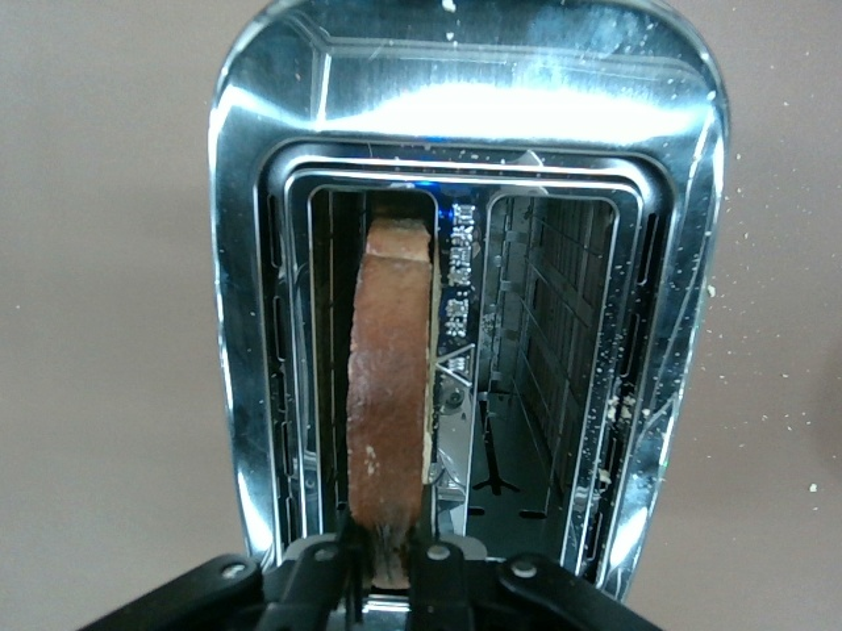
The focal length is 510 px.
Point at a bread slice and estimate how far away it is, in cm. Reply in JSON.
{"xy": [391, 396], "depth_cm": 11.9}
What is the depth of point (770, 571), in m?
0.414
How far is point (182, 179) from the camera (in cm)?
32.3
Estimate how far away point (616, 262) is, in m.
0.151
